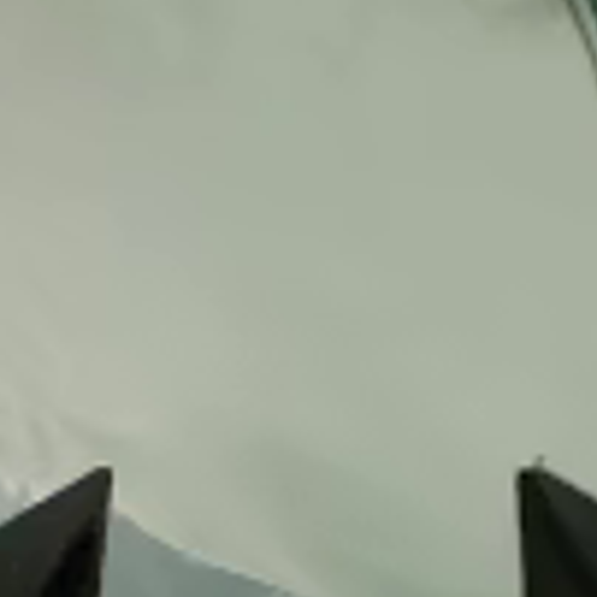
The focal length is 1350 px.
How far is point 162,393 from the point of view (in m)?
0.351

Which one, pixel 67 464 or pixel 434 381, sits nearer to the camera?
pixel 434 381

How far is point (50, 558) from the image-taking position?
0.161 meters

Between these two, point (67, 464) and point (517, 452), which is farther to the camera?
point (67, 464)

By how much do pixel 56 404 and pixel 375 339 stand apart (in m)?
0.148

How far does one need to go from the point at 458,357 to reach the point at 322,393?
0.152 feet

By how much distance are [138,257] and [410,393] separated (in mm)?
81

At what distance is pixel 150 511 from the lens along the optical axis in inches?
15.48

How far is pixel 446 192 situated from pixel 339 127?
2.6 cm

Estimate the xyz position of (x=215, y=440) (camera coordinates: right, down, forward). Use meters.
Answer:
(-0.021, 0.036, 0.345)

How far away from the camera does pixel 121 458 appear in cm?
38.7

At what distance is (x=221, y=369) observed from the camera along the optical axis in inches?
12.82

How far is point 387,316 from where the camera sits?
273mm

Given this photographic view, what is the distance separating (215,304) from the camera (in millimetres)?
313

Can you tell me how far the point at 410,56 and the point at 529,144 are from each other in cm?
2.7

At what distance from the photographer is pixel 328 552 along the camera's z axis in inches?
13.27

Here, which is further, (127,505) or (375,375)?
(127,505)

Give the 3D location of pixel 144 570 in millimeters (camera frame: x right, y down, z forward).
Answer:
(-47, 83, 419)

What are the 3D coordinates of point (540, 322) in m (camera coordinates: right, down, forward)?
(0.044, 0.004, 0.244)

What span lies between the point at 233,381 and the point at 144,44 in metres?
0.086

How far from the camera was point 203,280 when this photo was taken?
1.023ft
